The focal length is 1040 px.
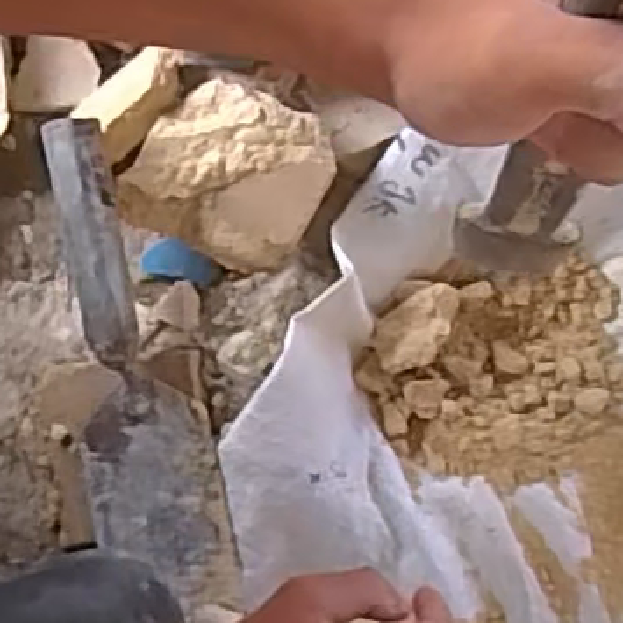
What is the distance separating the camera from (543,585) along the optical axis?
577mm

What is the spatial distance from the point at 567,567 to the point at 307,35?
39.3cm

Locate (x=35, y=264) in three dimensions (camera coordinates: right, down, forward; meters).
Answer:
(-0.160, -0.029, 0.618)

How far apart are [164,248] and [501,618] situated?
0.909ft

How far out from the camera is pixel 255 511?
56.4cm

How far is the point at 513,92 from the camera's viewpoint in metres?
0.22

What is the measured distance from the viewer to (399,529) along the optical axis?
1.909ft

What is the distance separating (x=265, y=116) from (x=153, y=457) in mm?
192

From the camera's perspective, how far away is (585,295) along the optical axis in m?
0.60

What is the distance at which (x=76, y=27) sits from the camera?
30.8cm

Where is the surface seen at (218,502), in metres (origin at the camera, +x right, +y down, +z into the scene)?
(-0.049, 0.101, 0.572)

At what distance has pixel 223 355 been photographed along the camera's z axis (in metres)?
0.58

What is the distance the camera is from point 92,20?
0.994 ft

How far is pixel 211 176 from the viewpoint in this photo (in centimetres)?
56.6

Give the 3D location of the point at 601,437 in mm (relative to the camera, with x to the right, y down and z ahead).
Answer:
(164, 71, 583)

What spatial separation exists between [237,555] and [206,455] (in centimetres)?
5.6
